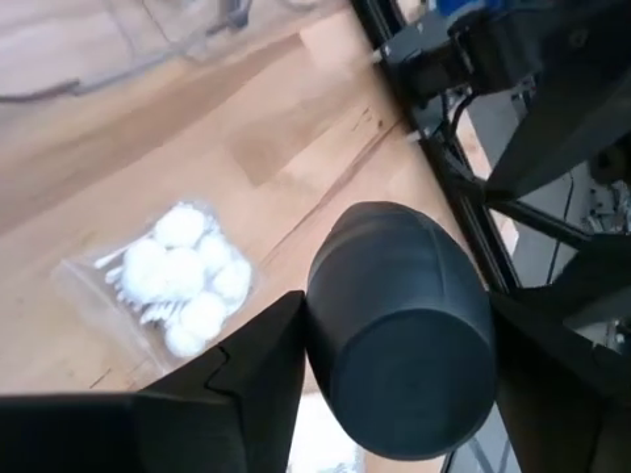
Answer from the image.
Find the depth of the dark grey oval case at pixel [395, 315]. No need to be exact. Answer in a sentence.
The range from the camera to the dark grey oval case at pixel [395, 315] is 7 centimeters.
Report the depth difference of the spot at pixel [108, 46] with respect to the spot at pixel [289, 301]. No need to be exact. Answer in a sentence.
Relative to the spot at pixel [289, 301], the spot at pixel [108, 46] is further back by 19 centimeters.
When you look at this picture and think about how far things are from the camera, which would you say is nearer, the spot at pixel [222, 164] or the spot at pixel [435, 93]? Answer in a sentence.
Of the spot at pixel [222, 164] and the spot at pixel [435, 93], the shallower in depth is the spot at pixel [222, 164].
depth from camera for the spot at pixel [314, 91]
No need to be exact. Answer in a sentence.
In camera coordinates, the spot at pixel [314, 91] has a depth of 42 centimeters.
I need to know if the spot at pixel [435, 54] is closer than 20 centimeters to the camera. Yes or no?
no
Judging from the image, how far is the spot at pixel [108, 46] from the dark grey oval case at pixel [395, 315]? No need to be exact. Answer in a sentence.
The vector from the spot at pixel [108, 46] to the dark grey oval case at pixel [395, 315] has a length of 29 centimeters.
How far away from the viewer does the spot at pixel [431, 53] sit? No need to be exact. Answer in a sentence.
The spot at pixel [431, 53] sits 48 centimeters from the camera.
Using depth, how far is the spot at pixel [222, 164] from the spot at pixel [435, 54]? No need to be exact. Answer in a sentence.
The vector from the spot at pixel [222, 164] to the spot at pixel [435, 54] has a length of 30 centimeters.
